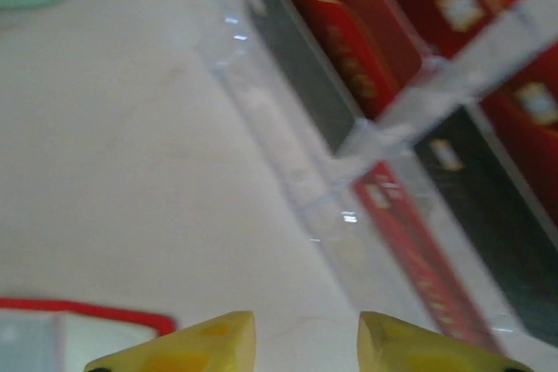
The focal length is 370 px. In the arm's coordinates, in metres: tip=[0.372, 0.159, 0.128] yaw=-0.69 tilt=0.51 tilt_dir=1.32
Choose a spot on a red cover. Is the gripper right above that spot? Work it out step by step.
Red cover: pixel (545, 113)
Going straight down, the gripper lands at: (352, 255)
Gap right in the image ≈ 0.059 m
Gap up in the image ≈ 0.056 m
Image right, in the arm's axes = (cos(yaw), sin(yaw)) = (cos(-0.69), sin(-0.69)) = (0.771, -0.637)
Image up, in the arm's axes = (-sin(yaw), cos(yaw)) = (0.637, 0.771)
Move = gap right × image right + gap up × image up = 0.059 × (0.771, -0.637) + 0.056 × (0.637, 0.771) = (0.081, 0.006) m
Target = tip + move = (0.372, 0.159) + (0.081, 0.006) = (0.453, 0.165) m
Distance to move = √(0.081² + 0.006²) = 0.081 m
Lined up (within 0.02 m)? 0.081 ≥ 0.02, so no
